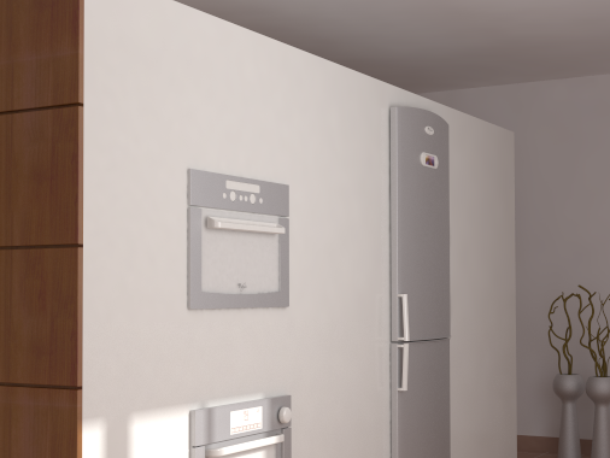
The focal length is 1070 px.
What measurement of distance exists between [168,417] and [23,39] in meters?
1.23

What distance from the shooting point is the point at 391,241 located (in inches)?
187

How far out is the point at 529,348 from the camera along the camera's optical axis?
7.19 meters

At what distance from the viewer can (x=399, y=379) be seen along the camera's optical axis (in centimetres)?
470

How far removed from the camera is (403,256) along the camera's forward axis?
4759mm

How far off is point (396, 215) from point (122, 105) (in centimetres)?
183

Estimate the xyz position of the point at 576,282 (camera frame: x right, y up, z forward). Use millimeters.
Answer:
(1802, -356, 7046)

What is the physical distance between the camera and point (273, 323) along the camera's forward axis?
3.89 m

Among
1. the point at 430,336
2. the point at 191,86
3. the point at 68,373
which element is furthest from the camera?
the point at 430,336

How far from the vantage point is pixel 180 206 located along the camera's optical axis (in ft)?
11.3

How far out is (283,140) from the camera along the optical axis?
4.00 meters

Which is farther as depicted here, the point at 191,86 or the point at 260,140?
the point at 260,140

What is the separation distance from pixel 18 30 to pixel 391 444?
97.9 inches

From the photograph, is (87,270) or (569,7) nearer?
(87,270)

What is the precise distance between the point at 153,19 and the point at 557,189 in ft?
14.4

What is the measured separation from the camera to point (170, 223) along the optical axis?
3387 millimetres

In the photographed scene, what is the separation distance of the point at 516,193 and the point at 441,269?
2.38 m

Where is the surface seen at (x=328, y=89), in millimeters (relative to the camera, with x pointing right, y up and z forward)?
(95, 559, 4311)

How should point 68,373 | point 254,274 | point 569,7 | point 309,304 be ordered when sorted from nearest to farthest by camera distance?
point 68,373
point 254,274
point 309,304
point 569,7

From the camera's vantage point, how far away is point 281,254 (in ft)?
12.9

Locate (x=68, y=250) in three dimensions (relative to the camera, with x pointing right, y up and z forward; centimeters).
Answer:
(-67, -6, 304)

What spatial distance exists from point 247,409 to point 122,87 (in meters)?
1.20

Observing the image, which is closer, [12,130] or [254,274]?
[12,130]
